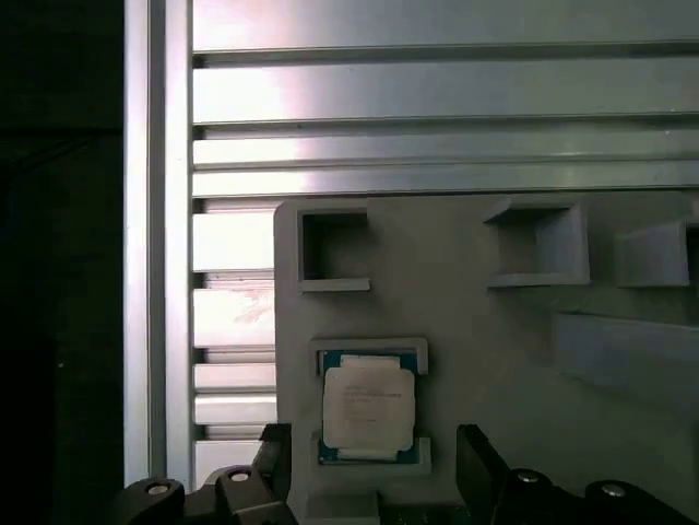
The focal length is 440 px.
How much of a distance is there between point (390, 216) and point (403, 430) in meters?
0.098

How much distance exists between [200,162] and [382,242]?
95mm

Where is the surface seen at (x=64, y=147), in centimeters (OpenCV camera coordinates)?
(-69.6, -29.5, 105.6)

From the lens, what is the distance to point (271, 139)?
0.680ft

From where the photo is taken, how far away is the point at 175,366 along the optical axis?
0.212 meters

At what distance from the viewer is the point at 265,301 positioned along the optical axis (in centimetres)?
22.4

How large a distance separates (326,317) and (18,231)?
116.3 cm

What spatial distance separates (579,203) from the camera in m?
0.181

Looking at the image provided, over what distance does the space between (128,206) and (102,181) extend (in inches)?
39.54

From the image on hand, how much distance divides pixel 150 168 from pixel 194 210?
31 millimetres

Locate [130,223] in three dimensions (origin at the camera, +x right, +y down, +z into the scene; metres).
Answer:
(-0.102, -0.020, 0.203)

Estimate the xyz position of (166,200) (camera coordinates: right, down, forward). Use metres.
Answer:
(-0.086, -0.031, 0.205)

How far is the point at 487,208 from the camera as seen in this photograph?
206mm

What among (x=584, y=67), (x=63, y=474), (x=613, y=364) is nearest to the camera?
(x=613, y=364)

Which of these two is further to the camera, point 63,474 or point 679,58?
point 63,474

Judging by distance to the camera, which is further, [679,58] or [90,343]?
[90,343]

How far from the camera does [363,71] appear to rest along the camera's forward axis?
20.4cm

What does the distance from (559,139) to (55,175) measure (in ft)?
3.925

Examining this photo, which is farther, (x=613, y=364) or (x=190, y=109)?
(x=190, y=109)

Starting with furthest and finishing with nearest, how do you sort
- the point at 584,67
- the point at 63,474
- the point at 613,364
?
1. the point at 63,474
2. the point at 584,67
3. the point at 613,364

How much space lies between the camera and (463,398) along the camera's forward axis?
204mm

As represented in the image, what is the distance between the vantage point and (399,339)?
0.670ft

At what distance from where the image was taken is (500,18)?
0.667ft
